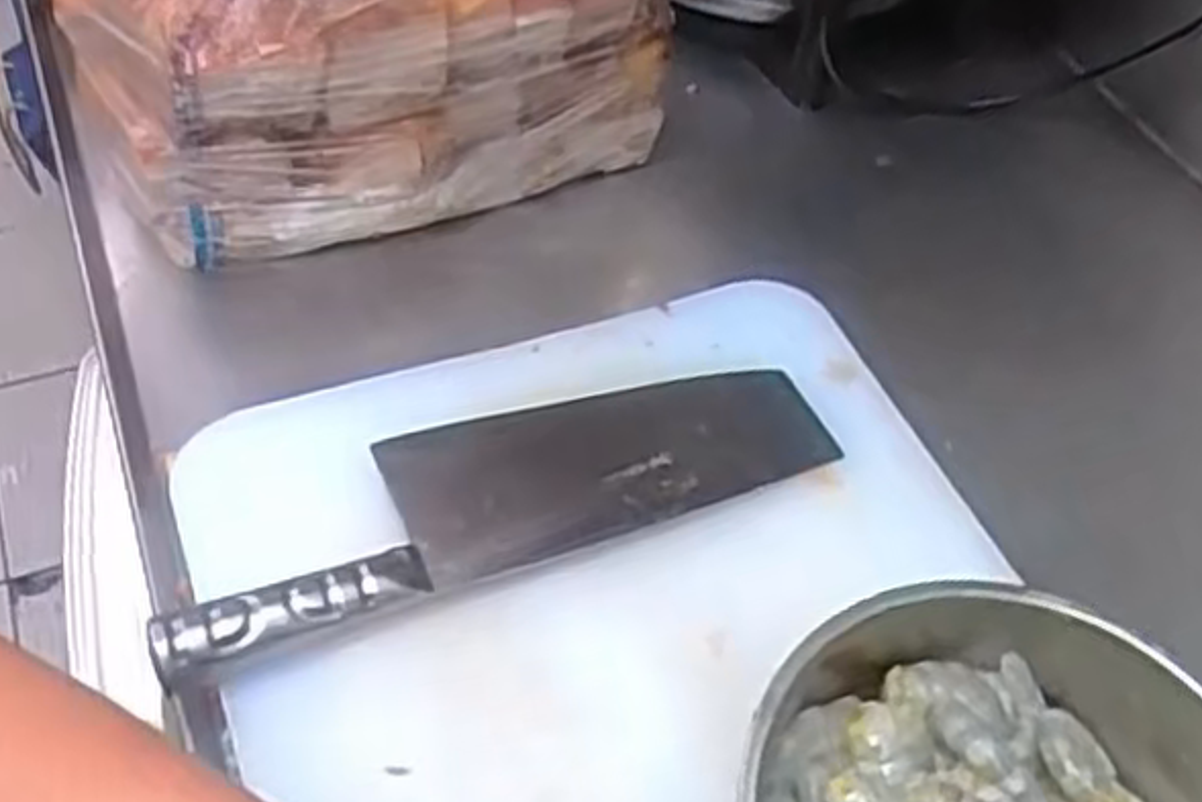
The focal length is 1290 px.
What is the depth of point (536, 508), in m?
0.57
